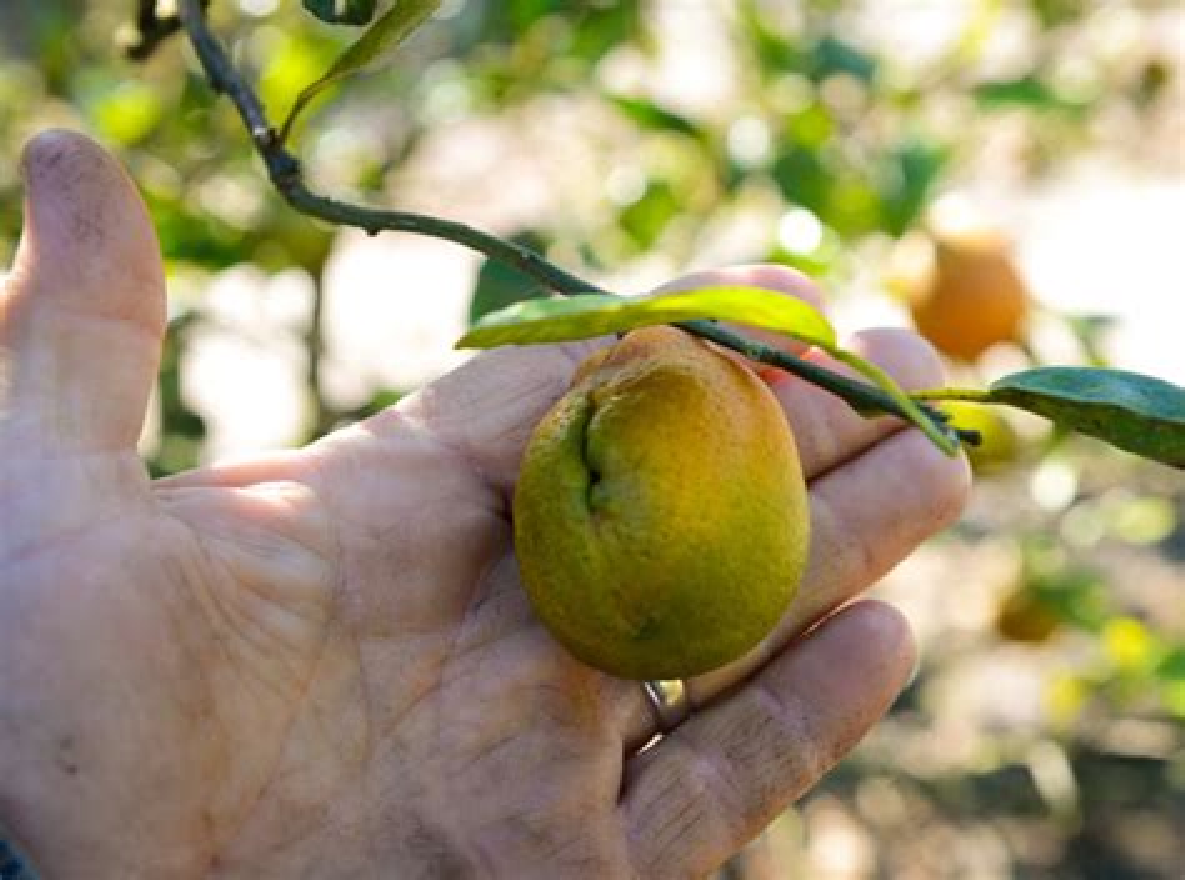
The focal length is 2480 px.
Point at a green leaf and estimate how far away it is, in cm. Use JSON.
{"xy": [648, 313], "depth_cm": 38.7}
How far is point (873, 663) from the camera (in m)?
0.571
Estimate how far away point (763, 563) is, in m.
0.437
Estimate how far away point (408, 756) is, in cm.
52.8
